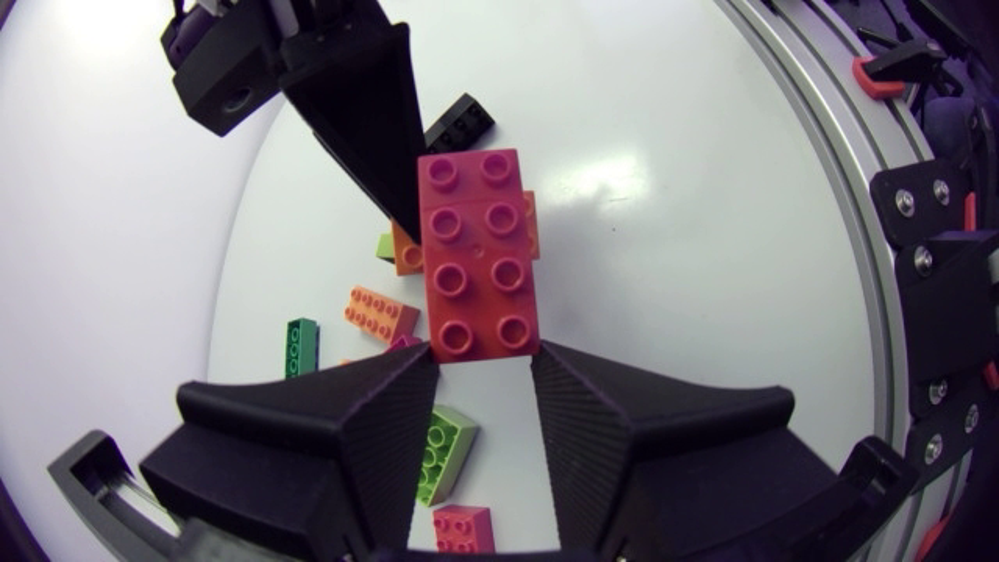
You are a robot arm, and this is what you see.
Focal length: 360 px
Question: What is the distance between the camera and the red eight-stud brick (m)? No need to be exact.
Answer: 0.10

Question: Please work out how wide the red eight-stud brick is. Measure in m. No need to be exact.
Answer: 0.03

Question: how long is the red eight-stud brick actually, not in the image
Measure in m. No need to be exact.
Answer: 0.06

